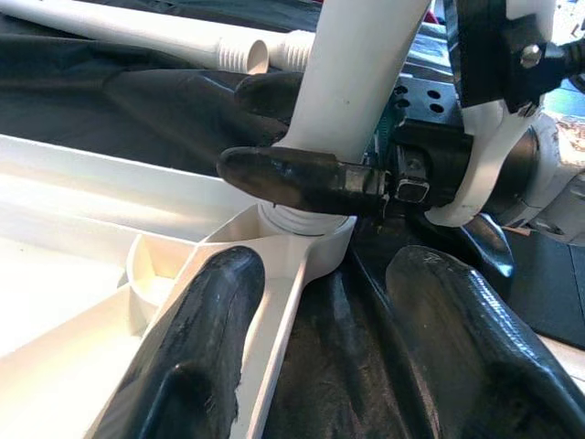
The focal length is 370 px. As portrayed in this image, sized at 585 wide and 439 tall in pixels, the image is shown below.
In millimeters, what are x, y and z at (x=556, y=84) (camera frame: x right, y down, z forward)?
(80, -41, 113)

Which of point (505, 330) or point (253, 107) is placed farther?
point (253, 107)

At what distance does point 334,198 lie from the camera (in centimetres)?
15.1

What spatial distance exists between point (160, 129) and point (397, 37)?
21.2 centimetres

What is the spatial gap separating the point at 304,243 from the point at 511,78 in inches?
4.39

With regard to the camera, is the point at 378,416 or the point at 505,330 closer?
the point at 505,330

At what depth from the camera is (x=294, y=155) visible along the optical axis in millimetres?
151

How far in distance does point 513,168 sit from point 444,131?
0.125ft

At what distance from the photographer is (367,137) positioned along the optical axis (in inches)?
6.36

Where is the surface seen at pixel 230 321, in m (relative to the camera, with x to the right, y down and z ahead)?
(-0.013, 0.020, 0.072)

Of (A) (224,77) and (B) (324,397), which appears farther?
(A) (224,77)

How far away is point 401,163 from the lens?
0.15 metres

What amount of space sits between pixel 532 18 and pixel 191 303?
0.12 m

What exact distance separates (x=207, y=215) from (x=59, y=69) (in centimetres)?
23.6

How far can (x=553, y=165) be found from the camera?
15.1 centimetres

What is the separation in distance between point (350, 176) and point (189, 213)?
0.10m

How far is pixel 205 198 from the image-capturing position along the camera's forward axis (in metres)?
0.21

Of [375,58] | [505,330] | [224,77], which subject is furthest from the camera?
[224,77]

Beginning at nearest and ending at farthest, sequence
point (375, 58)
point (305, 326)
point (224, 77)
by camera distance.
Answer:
point (375, 58) < point (305, 326) < point (224, 77)

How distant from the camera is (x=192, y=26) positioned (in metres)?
0.35

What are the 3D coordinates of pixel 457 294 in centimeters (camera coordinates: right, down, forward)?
(3.2, 1.5, 7.3)

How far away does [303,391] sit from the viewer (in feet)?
0.50

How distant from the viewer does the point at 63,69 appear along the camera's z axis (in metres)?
0.33
